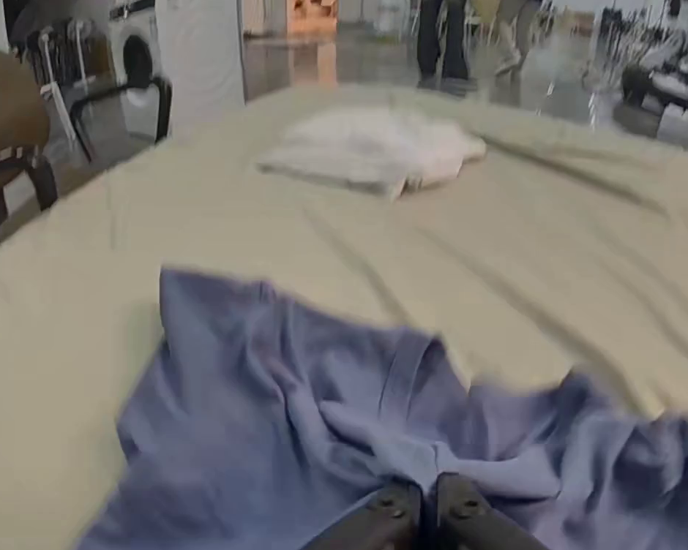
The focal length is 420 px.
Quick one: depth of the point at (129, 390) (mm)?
~284 mm

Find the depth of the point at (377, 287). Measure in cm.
~35.6 cm

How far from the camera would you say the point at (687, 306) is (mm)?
~304 mm

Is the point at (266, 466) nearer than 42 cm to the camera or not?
Yes

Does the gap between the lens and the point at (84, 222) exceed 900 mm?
No

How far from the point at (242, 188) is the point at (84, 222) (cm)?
~23.2 cm

